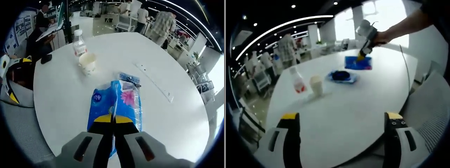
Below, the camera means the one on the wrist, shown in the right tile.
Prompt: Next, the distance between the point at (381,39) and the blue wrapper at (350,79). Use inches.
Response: It comes to 10.9 in.

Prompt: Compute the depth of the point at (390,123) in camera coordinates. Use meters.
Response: Roughly 0.069 m from the viewpoint.

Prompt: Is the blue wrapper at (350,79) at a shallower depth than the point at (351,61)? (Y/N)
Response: N.

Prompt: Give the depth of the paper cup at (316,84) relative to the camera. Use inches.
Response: 12.5 in or so.

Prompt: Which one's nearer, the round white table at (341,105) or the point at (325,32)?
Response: It looks like the round white table at (341,105) is nearer.

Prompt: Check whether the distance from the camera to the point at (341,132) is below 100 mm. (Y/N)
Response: N.

